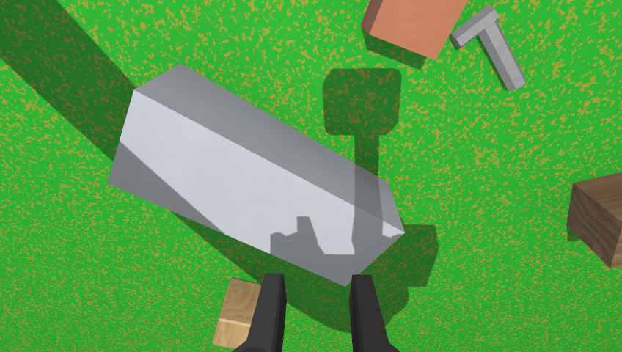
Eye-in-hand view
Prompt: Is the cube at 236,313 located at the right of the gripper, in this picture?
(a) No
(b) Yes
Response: (a) No

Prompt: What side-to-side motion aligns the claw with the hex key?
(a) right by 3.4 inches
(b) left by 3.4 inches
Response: (a) right by 3.4 inches

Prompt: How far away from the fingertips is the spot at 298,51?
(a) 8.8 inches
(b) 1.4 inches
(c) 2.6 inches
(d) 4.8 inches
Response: (d) 4.8 inches

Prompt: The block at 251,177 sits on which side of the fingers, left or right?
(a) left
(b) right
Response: (a) left

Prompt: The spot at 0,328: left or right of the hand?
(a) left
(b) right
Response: (a) left

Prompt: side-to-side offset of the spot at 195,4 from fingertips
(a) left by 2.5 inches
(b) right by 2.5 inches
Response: (a) left by 2.5 inches

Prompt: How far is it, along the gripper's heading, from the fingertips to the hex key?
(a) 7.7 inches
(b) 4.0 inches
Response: (b) 4.0 inches

